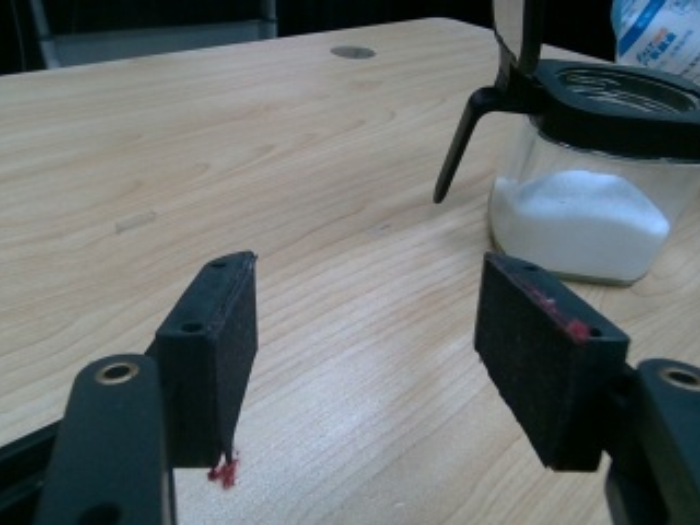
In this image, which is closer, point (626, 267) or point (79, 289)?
point (79, 289)

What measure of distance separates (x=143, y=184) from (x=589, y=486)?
0.256 meters

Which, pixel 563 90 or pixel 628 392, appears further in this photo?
pixel 563 90

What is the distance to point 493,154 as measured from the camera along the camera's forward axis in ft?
1.120

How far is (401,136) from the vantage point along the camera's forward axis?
351mm

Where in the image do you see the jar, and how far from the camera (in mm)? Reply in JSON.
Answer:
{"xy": [602, 187], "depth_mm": 204}

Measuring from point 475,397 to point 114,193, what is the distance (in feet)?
0.706

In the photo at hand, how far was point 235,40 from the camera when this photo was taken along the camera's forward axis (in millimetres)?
1636

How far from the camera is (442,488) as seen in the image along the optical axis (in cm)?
14.7

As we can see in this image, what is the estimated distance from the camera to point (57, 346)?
17.4 centimetres

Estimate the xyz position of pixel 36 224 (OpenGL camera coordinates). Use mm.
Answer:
(-160, 20, -231)

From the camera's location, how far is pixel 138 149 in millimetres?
303

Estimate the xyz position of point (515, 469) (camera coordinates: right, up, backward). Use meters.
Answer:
(0.053, -0.066, -0.155)

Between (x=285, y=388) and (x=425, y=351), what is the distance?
2.28 inches

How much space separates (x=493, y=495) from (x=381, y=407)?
4.4 cm

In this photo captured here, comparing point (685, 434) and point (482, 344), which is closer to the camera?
point (685, 434)

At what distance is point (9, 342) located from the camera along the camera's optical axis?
0.566ft

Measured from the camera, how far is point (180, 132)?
0.327m
